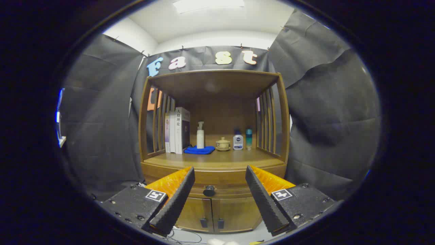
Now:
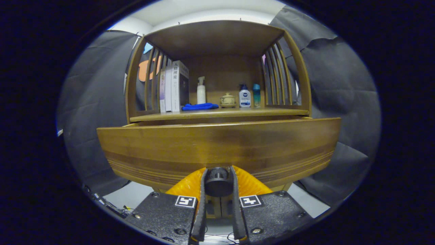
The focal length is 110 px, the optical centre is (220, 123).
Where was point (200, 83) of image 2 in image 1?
[200, 128]
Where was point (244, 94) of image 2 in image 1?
[238, 139]
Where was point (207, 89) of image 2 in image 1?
[206, 132]
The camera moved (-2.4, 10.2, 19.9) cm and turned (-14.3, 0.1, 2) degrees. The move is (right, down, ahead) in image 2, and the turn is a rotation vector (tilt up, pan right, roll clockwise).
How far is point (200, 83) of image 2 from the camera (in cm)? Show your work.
Match in image 1: (200, 128)
Lens distortion: too large to triangulate
Depth by eye ≈ 54.2 cm
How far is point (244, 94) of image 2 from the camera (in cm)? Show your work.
Match in image 1: (238, 139)
Lens distortion: too large to triangulate
Depth by eye ≈ 57.6 cm
